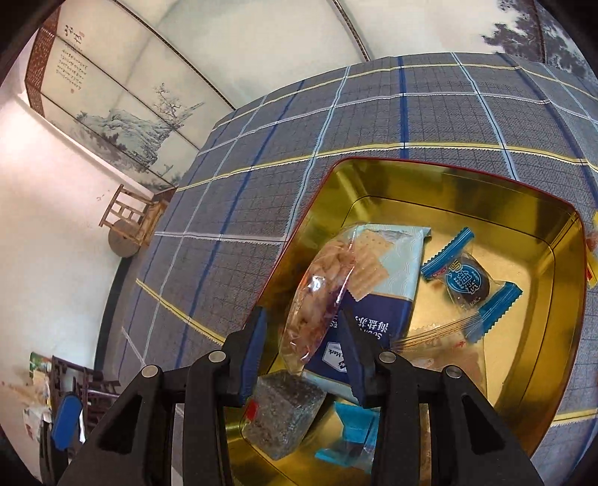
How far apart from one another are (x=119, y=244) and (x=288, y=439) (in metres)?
2.877

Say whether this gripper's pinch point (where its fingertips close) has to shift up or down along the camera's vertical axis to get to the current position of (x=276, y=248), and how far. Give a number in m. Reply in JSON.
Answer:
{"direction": "up", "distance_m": 0.041}

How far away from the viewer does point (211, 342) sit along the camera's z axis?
0.210 m

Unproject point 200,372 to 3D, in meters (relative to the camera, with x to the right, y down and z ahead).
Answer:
(-0.034, 0.041, 0.066)

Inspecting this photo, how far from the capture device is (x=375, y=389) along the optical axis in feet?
0.206

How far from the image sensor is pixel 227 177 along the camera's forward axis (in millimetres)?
342

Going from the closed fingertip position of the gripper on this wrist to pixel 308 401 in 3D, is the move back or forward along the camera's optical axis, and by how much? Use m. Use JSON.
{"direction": "back", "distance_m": 0.018}

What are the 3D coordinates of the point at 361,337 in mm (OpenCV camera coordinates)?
(25, 34, 87)

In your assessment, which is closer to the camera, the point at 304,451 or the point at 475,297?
the point at 475,297

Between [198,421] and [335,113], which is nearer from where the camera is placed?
[198,421]

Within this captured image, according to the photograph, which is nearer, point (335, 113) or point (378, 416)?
point (378, 416)

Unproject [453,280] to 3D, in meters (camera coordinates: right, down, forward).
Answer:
(0.086, 0.015, 0.108)

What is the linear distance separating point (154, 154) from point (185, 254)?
1283 millimetres

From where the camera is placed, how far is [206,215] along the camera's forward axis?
0.322 m

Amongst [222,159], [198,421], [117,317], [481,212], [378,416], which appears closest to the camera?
[198,421]

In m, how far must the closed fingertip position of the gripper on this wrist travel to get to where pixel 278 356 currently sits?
0.057

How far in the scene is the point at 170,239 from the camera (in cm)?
36.2

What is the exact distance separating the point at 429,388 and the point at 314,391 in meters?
0.079

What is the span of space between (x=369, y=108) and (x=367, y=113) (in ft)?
0.037

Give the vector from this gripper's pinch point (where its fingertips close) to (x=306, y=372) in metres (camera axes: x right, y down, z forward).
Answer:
(0.003, 0.040, 0.005)

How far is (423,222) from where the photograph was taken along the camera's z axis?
0.497 feet

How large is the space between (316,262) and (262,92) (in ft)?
2.345

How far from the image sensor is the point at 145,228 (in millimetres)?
1561

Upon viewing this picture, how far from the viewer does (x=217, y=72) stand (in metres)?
0.537

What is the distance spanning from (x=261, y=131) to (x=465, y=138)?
1.052 feet

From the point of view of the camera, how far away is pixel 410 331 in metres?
0.115

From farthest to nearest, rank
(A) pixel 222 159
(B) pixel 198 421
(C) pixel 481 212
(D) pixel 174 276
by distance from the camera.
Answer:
(A) pixel 222 159 → (D) pixel 174 276 → (C) pixel 481 212 → (B) pixel 198 421
